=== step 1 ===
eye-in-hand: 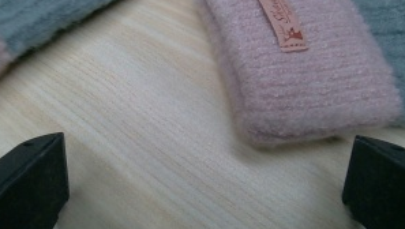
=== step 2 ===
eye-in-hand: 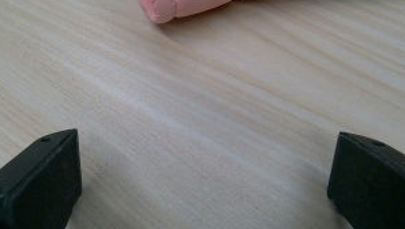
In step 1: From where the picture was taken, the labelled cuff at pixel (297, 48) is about 10.3cm away.
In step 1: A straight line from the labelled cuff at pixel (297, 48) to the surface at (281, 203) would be 5.2cm long.
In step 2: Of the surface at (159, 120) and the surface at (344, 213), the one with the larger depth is the surface at (159, 120).
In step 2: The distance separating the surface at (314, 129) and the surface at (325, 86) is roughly 2.1cm.
